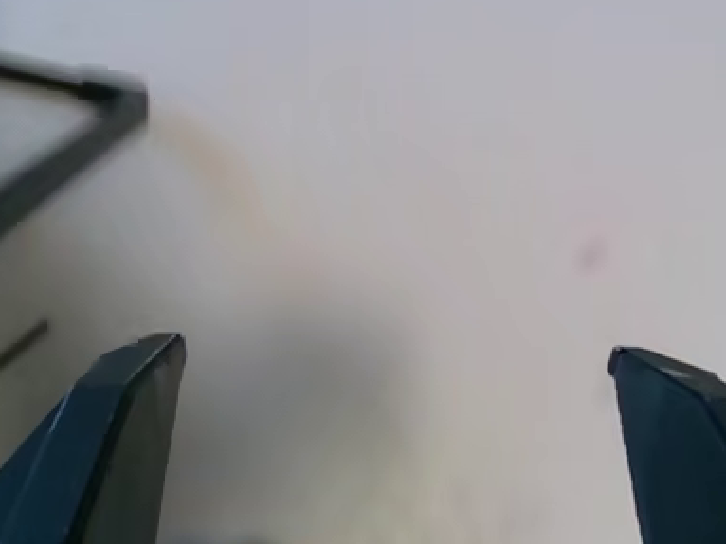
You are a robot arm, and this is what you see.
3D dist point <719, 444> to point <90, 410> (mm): 76
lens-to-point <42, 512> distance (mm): 73
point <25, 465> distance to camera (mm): 80
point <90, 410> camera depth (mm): 87
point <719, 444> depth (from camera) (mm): 90
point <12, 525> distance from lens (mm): 72
